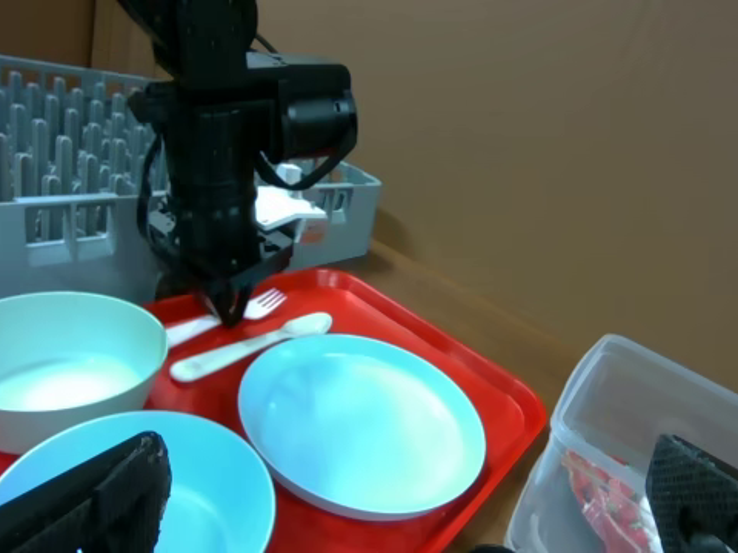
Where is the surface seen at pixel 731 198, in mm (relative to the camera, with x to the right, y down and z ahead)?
(369, -79, 476)

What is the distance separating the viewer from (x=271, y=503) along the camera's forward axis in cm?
25.3

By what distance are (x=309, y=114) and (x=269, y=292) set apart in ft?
0.728

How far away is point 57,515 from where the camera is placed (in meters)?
0.069

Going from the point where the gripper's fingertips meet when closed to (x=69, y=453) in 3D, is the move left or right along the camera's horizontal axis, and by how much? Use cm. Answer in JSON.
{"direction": "left", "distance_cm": 15.3}

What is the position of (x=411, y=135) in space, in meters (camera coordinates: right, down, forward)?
(0.060, -0.193, 0.683)

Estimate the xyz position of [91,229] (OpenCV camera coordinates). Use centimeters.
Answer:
(-21.1, -3.6, 39.8)

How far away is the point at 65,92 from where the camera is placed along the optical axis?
74.2 cm

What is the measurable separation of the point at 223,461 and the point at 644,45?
54.9 cm

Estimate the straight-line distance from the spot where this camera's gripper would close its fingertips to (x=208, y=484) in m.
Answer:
0.227

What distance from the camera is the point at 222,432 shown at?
0.924ft

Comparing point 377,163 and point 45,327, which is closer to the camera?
point 45,327

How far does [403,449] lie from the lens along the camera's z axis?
0.365 m

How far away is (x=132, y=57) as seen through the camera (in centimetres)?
95.2

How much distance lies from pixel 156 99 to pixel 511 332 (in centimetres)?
44.8

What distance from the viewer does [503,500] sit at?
0.349m

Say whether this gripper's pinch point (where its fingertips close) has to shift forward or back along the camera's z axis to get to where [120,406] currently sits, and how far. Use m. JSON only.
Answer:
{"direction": "forward", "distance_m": 0.201}

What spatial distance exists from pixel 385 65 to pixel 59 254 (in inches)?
18.90

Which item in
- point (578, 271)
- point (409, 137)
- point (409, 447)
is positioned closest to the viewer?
point (409, 447)

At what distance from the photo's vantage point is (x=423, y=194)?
0.689 meters

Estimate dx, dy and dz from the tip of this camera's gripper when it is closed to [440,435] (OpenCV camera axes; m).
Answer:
(0.049, 0.090, 0.293)

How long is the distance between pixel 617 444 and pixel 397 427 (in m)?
0.197

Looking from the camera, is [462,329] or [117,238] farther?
[462,329]

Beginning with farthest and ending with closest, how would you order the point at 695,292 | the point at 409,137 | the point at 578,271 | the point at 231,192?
the point at 409,137
the point at 578,271
the point at 695,292
the point at 231,192

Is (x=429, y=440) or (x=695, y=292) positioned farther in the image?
(x=695, y=292)

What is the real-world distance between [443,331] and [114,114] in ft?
1.701

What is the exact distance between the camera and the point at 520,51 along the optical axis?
0.574m
